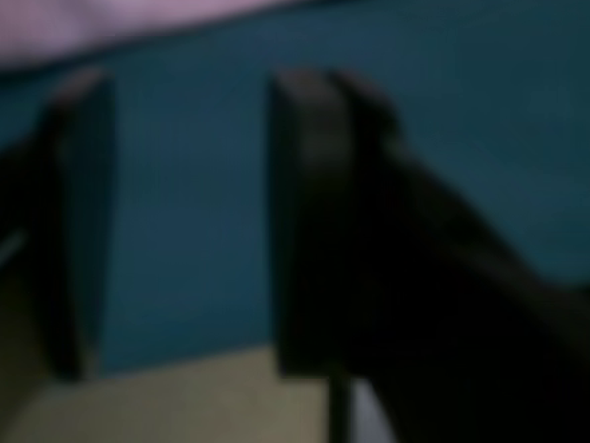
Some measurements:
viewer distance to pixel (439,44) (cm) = 19.6
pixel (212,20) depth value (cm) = 18.9
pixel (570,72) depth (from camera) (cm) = 20.0
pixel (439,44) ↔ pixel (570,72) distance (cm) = 3.6
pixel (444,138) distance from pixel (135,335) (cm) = 9.7
